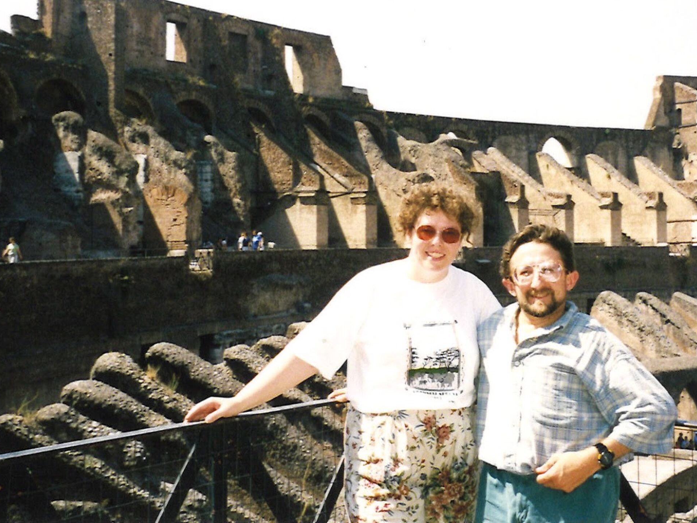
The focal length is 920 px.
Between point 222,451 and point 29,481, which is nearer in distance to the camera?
point 222,451

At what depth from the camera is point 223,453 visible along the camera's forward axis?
425cm

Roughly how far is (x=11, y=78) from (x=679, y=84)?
27964mm

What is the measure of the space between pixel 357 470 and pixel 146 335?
1197cm

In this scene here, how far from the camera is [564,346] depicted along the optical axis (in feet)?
10.6

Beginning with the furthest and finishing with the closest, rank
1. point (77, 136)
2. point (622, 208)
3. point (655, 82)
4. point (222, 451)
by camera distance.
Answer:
1. point (655, 82)
2. point (622, 208)
3. point (77, 136)
4. point (222, 451)

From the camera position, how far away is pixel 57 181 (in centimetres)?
1867

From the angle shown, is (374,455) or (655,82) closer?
(374,455)

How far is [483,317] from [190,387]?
7150 millimetres

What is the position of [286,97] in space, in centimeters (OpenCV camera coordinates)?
(-184, -487, 2727)

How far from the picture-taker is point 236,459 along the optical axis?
14.9 feet

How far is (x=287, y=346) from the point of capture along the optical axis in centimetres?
365

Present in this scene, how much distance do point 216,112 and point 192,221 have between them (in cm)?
667

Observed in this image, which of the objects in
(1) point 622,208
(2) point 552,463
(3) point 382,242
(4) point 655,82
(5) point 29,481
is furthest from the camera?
(4) point 655,82

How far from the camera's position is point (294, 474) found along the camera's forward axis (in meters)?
7.64

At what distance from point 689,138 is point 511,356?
36394mm

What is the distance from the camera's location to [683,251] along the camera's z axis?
1058 inches

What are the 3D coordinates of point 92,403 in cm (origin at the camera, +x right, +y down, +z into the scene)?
(-243, 134, 867)

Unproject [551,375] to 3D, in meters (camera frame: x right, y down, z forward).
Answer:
(0.72, 0.40, 3.24)

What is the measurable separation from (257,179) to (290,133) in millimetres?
2827

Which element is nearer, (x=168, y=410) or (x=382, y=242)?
(x=168, y=410)

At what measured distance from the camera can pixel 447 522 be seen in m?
3.48

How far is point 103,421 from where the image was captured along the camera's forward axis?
8.72 meters
